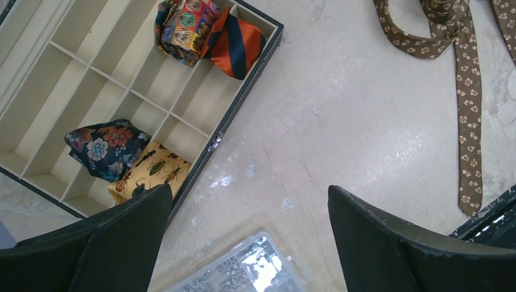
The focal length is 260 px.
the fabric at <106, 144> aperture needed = 0.066 m
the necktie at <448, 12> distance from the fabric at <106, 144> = 0.473 m
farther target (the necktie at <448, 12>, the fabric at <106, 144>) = the necktie
